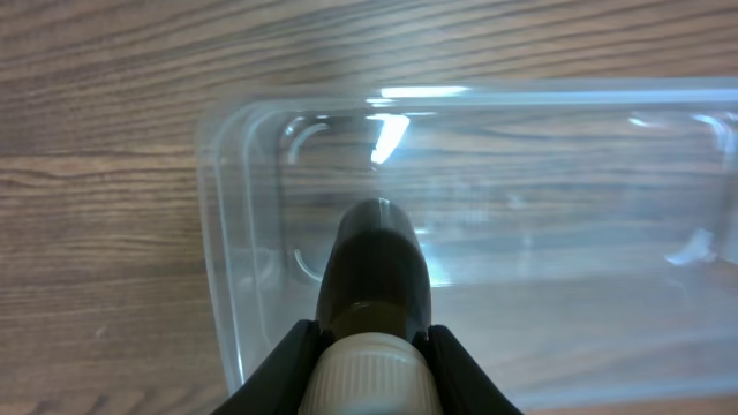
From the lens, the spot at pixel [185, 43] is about 7.9 in away.
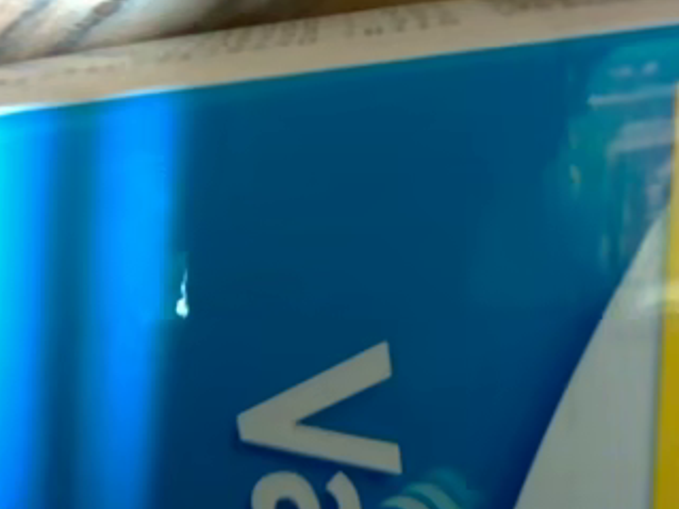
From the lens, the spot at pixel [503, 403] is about 2.0 in away.
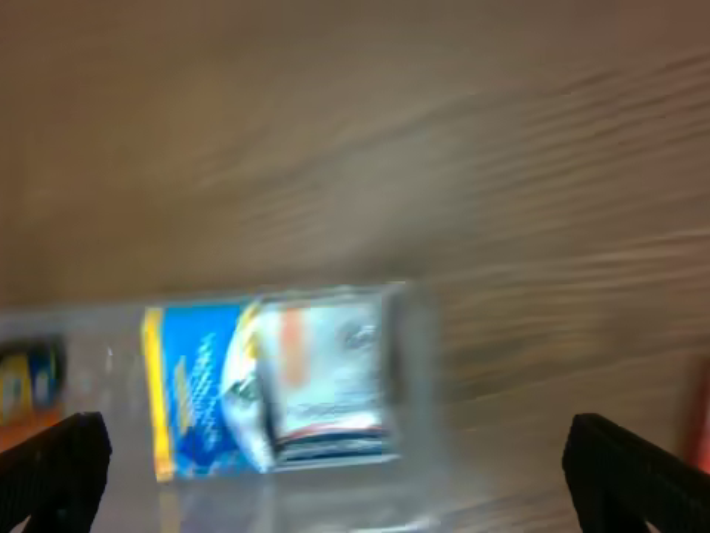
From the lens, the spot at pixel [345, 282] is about 14.1 in away.
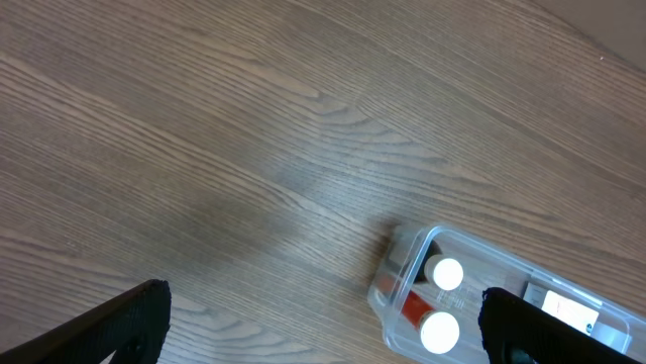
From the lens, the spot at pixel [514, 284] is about 17.4 in away.
